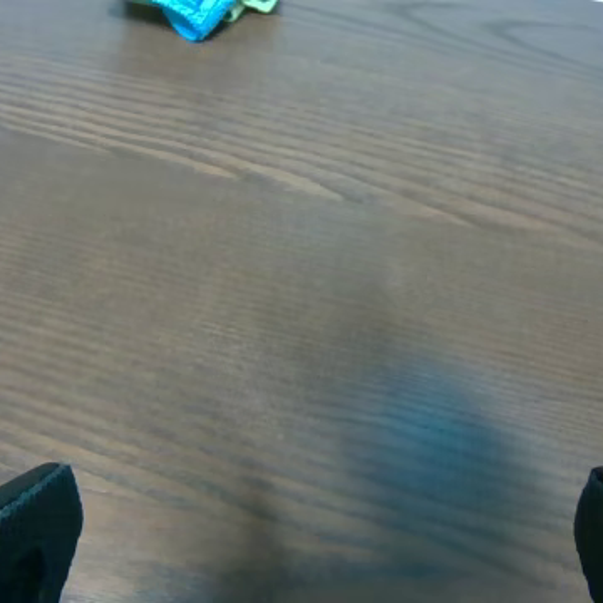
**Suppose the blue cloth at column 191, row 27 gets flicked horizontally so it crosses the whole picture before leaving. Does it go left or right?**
right

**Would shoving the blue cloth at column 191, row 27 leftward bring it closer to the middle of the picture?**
no

